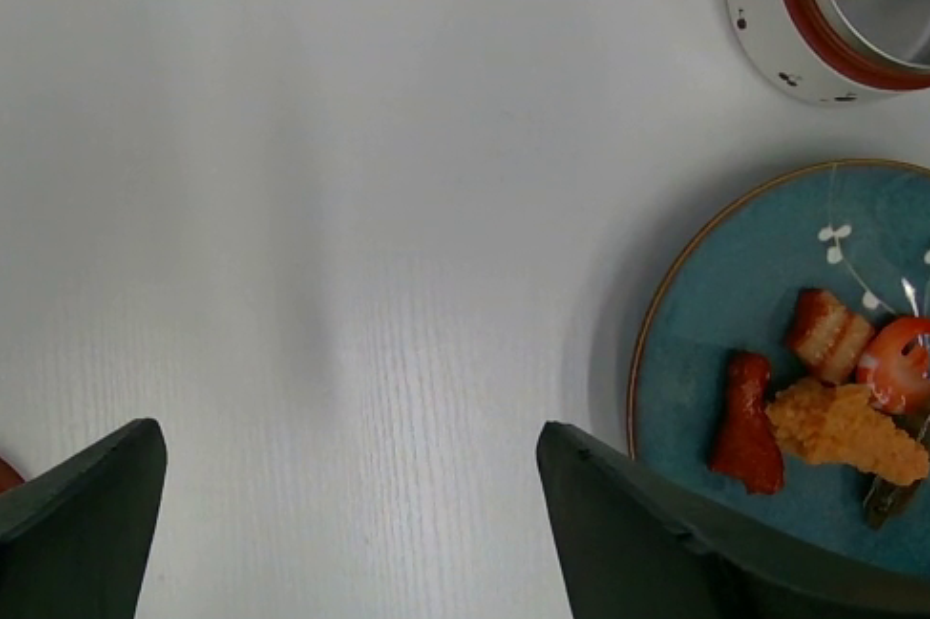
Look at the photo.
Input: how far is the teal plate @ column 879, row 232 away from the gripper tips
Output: 30.8 cm
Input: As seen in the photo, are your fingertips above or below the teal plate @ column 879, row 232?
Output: below
